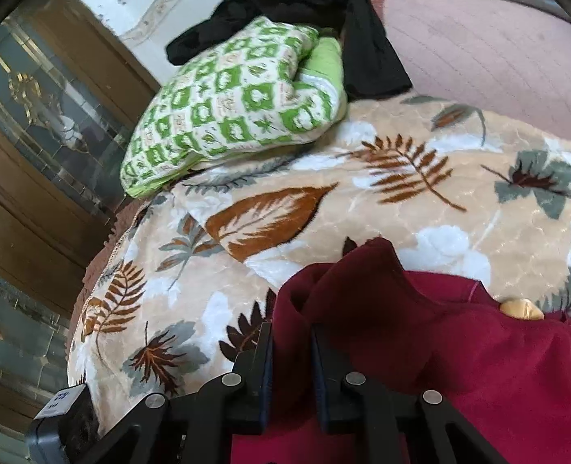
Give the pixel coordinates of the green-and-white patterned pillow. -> column 236, row 105
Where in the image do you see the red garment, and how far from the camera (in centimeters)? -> column 447, row 369, 10.2 centimeters
